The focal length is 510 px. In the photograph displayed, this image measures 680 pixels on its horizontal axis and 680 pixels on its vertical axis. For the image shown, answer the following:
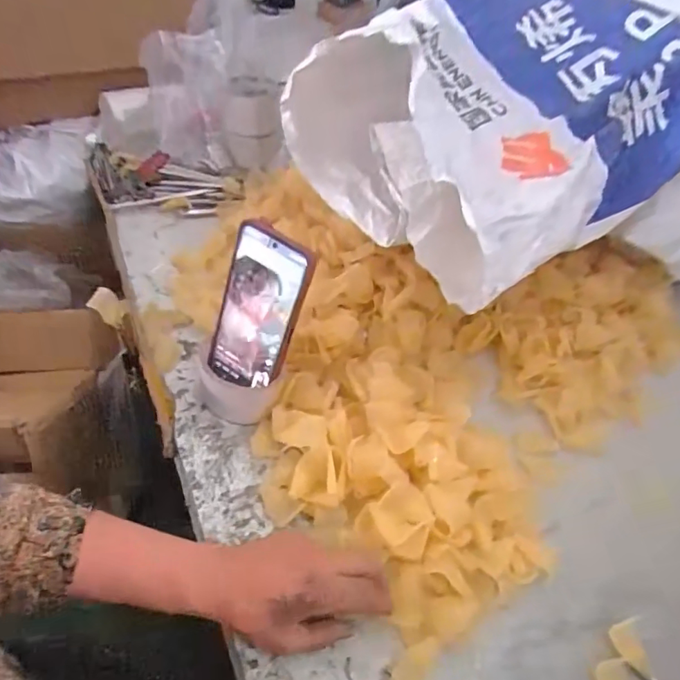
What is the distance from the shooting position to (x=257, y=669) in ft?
1.099

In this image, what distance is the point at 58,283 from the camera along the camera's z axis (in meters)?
0.719

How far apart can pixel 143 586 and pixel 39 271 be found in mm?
576

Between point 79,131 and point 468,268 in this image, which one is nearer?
point 468,268

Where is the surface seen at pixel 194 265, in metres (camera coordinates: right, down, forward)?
(-0.182, -0.089, 0.628)

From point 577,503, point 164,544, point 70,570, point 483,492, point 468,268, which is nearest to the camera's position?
point 70,570

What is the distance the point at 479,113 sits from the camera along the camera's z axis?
0.593m

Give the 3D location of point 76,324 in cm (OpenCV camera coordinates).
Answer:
(-43.7, -2.5, 80.7)

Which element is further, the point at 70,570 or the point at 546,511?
the point at 546,511

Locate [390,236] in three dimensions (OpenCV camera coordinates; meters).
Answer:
(0.049, -0.104, 0.558)

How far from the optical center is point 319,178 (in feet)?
2.078

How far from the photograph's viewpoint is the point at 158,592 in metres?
0.322

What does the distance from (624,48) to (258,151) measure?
463mm

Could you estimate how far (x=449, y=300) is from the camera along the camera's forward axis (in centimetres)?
53.0

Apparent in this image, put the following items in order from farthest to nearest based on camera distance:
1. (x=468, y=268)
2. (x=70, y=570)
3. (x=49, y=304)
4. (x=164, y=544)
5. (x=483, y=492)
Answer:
(x=49, y=304), (x=468, y=268), (x=483, y=492), (x=164, y=544), (x=70, y=570)

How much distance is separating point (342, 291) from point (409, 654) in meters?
0.357

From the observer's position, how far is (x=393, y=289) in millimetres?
581

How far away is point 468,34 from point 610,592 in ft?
1.938

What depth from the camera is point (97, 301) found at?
20.79 inches

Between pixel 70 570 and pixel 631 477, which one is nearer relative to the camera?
pixel 70 570

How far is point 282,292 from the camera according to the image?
1.446 ft

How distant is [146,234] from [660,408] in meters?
0.658

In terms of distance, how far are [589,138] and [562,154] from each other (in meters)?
0.034
